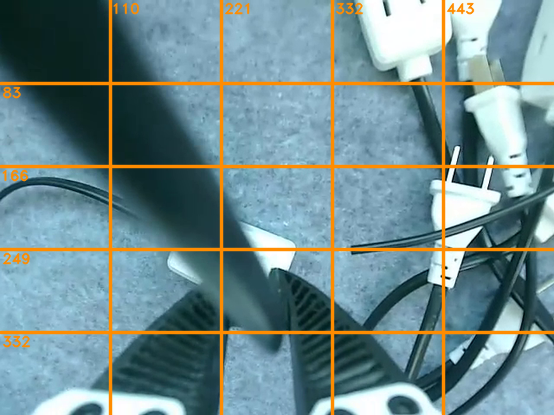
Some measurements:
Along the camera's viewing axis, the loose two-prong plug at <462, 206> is 14cm out.
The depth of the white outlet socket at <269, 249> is 17cm.
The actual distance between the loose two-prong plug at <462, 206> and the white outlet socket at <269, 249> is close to 8cm.
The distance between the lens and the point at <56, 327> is 20cm.
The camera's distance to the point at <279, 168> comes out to 17cm.
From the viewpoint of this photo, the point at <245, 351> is 18cm away.
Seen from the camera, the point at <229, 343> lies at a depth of 18cm.
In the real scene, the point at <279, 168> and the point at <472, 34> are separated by 9cm, point to point.
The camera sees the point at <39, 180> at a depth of 18cm.
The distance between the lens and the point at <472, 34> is 14cm.
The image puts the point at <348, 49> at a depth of 16cm.
